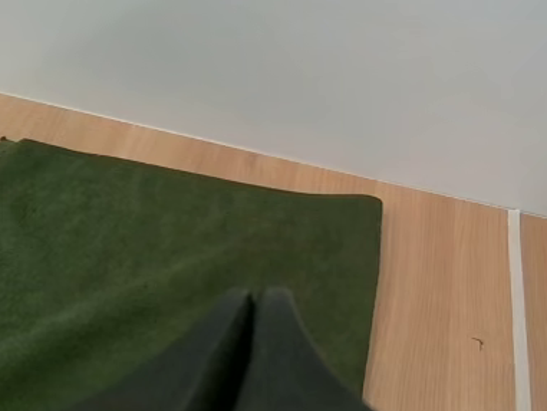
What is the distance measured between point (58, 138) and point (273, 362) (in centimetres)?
54.9

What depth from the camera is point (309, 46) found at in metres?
0.461

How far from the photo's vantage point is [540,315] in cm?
48.1

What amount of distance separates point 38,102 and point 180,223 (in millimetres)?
227

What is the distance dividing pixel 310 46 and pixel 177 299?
0.238 m

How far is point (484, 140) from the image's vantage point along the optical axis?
1.611 feet

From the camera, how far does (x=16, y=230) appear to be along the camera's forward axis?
1.659 feet

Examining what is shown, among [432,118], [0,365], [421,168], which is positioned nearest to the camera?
[0,365]

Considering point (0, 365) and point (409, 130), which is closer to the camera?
point (0, 365)

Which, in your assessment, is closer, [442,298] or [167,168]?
[442,298]

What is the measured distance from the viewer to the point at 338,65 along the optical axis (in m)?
0.468

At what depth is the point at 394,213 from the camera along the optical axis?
1.784ft

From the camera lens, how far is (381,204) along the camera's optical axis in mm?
541

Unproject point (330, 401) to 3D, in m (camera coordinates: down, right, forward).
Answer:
(0.024, 0.007, 0.071)

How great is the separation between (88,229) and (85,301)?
0.071 m

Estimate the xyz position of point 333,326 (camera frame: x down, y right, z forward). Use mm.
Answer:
(99, 51, 466)

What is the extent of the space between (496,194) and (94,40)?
1.362 ft

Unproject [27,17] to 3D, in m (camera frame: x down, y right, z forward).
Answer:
(-0.173, -0.225, 0.518)

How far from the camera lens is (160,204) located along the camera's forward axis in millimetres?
531

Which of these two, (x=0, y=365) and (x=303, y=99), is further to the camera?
(x=303, y=99)

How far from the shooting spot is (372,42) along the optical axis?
44.1cm

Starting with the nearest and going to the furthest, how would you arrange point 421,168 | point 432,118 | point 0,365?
point 0,365 < point 432,118 < point 421,168

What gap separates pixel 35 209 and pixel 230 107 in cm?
19.9
